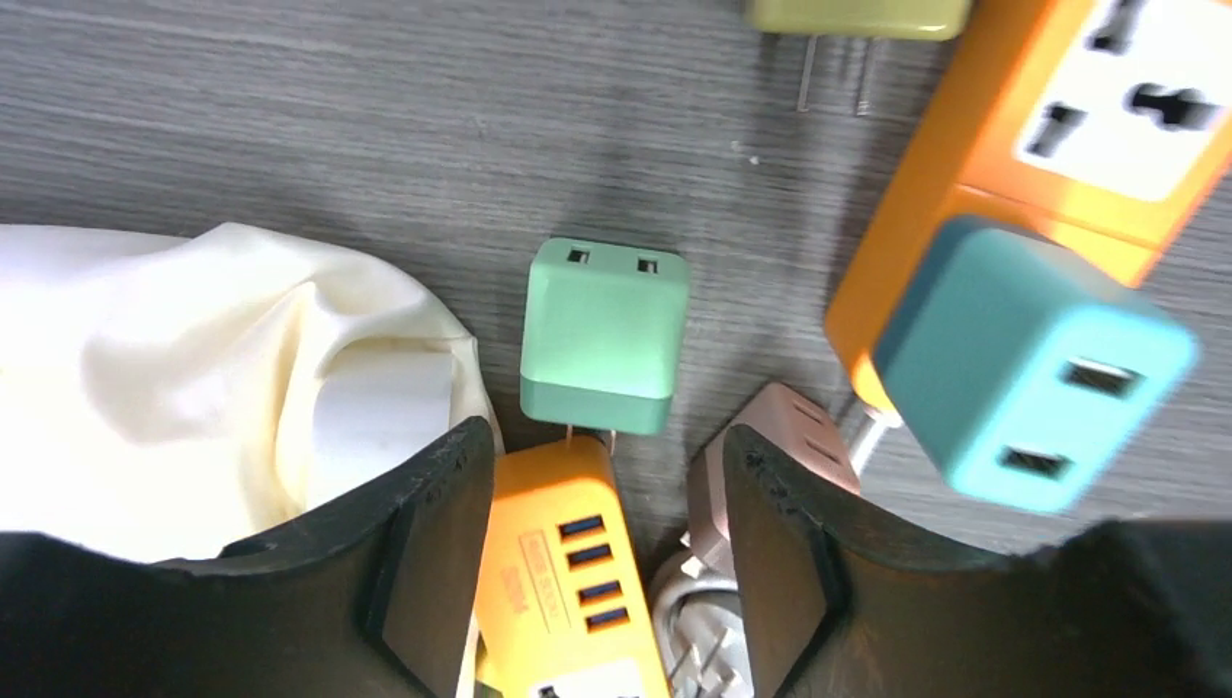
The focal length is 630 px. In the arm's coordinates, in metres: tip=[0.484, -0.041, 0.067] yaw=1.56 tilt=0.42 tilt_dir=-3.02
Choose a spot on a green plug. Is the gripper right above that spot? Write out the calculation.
Green plug: at (603, 327)
Going straight down, the gripper lands at: (610, 392)
Offset right in the image ≈ -0.001 m
Offset up in the image ≈ 0.018 m
Image right, in the arm's axes = (cos(yaw), sin(yaw)) = (cos(1.56), sin(1.56)) = (0.011, 1.000)
Image up, in the arm's axes = (-sin(yaw), cos(yaw)) = (-1.000, 0.011)
Move = offset right × image right + offset up × image up = -0.001 × (0.011, 1.000) + 0.018 × (-1.000, 0.011) = (-0.018, -0.001) m
Target = tip + move = (0.484, -0.041) + (-0.018, -0.001) = (0.466, -0.042) m
Length of the move = √((-0.018)² + (-0.001)²) = 0.018 m
Lined up (within 0.02 m)? 0.018 < 0.02, so yes
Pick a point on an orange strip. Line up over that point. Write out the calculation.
Orange strip: at (560, 567)
Going straight down, the gripper lands at: (610, 392)
Offset right in the image ≈ -0.013 m
Offset up in the image ≈ -0.051 m
Image right, in the arm's axes = (cos(yaw), sin(yaw)) = (cos(1.56), sin(1.56)) = (0.011, 1.000)
Image up, in the arm's axes = (-sin(yaw), cos(yaw)) = (-1.000, 0.011)
Move = offset right × image right + offset up × image up = -0.013 × (0.011, 1.000) + (-0.051) × (-1.000, 0.011) = (0.051, -0.014) m
Target = tip + move = (0.484, -0.041) + (0.051, -0.014) = (0.535, -0.055) m
Length of the move = √(0.051² + (-0.014)²) = 0.053 m
Lined up to begin with (within 0.02 m)? 0.053 ≥ 0.02, so no
